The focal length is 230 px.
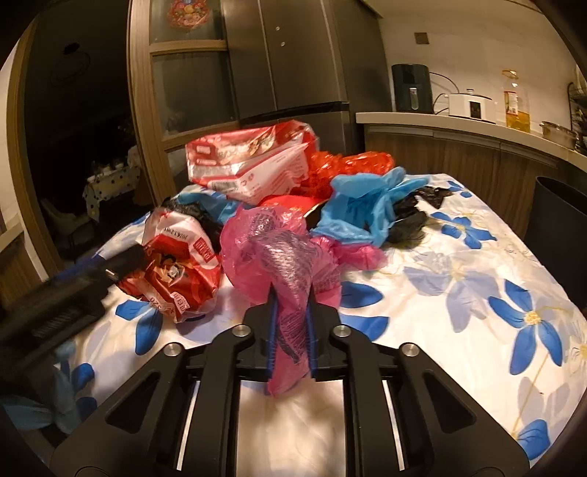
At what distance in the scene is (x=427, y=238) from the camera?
217 mm

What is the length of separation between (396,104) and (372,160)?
110.3cm

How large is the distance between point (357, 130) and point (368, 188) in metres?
0.860

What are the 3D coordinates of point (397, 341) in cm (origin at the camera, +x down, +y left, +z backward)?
(7.6, -7.6, -13.2)

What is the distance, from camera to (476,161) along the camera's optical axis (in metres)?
0.604

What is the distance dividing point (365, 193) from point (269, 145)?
14.1cm

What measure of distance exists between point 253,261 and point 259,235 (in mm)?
15

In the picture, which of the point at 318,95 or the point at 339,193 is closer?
the point at 339,193

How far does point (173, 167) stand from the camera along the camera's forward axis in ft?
3.601

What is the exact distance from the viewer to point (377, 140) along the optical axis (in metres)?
0.873

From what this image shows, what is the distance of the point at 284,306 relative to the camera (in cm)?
10.3

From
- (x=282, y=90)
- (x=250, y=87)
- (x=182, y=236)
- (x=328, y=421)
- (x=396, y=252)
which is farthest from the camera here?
(x=250, y=87)

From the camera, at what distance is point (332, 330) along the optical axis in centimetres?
7.9

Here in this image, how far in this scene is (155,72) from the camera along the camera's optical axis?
824 mm

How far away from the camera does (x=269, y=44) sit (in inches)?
31.86

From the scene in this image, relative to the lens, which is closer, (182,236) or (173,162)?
(182,236)

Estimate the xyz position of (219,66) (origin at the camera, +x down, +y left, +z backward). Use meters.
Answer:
(-1.083, 0.464, -1.103)

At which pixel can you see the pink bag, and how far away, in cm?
(283, 250), 11.2 cm
